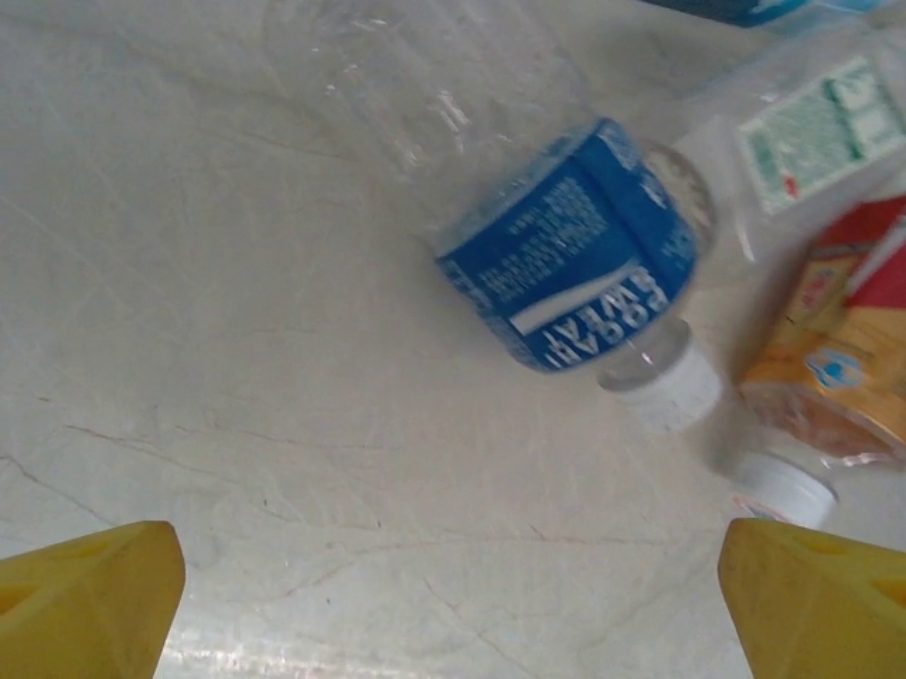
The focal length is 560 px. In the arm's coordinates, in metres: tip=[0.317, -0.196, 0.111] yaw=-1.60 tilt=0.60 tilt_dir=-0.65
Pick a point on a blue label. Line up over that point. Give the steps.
Blue label: pixel (581, 255)
Where the gripper would land: (341, 459)
Offset right in the image: about 0.044 m
Offset up in the image: about 0.057 m
Image right, in the arm's axes = (cos(yaw), sin(yaw)) = (cos(-1.60), sin(-1.60)) = (-0.029, -1.000)
Image up, in the arm's axes = (-sin(yaw), cos(yaw)) = (1.000, -0.029)
Move = offset right * image right + offset up * image up = 0.044 * (-0.029, -1.000) + 0.057 * (1.000, -0.029) = (0.056, -0.046) m
Target = tip + move = (0.317, -0.196) + (0.056, -0.046) = (0.373, -0.242) m
Length of the move = sqrt(0.056^2 + (-0.046)^2) = 0.072 m
Lined up already (within 0.02 m)? 0.072 >= 0.02, so no
